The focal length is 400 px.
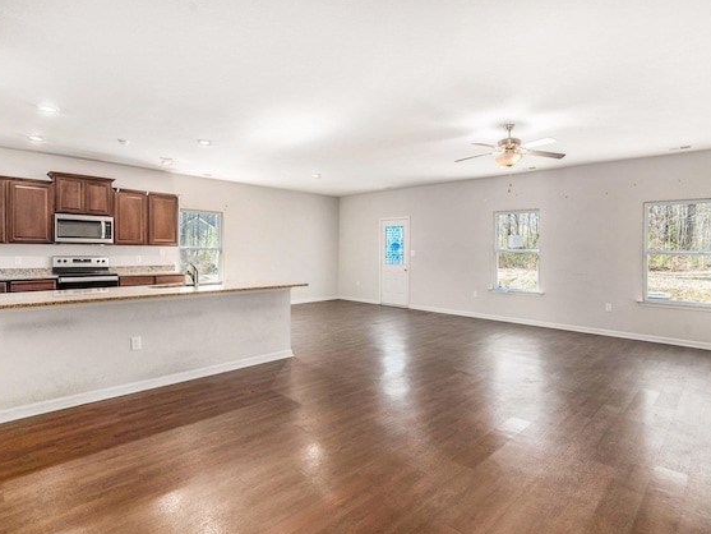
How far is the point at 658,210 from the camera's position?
5503 mm

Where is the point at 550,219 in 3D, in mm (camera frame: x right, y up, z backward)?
(3303, 808, -6543)

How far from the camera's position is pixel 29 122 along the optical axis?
14.9 ft

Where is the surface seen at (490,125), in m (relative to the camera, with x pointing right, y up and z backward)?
(1.51, 1.57, -4.35)

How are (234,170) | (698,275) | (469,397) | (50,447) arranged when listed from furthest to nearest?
(234,170) → (698,275) → (469,397) → (50,447)

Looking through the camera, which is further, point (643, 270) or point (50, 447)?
point (643, 270)

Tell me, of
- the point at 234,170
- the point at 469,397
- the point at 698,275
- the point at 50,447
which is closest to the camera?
the point at 50,447

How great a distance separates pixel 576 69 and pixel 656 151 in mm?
3285

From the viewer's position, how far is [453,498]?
2.04m

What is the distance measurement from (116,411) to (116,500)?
1331mm

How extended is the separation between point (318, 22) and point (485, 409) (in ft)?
10.0

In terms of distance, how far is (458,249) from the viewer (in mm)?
7791

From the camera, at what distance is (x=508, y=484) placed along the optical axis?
216 cm

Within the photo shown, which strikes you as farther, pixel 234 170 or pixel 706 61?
pixel 234 170

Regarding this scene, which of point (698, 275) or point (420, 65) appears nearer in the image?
point (420, 65)

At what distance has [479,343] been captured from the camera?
5453 mm

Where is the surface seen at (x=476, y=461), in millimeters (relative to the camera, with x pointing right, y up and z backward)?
(746, -1192, -2393)

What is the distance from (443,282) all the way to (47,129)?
6616mm

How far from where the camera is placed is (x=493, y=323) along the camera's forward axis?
6849mm

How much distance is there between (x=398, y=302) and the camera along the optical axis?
8.97 meters

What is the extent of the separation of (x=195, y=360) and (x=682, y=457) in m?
4.05

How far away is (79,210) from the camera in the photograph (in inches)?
237

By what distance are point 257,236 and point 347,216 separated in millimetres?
2494
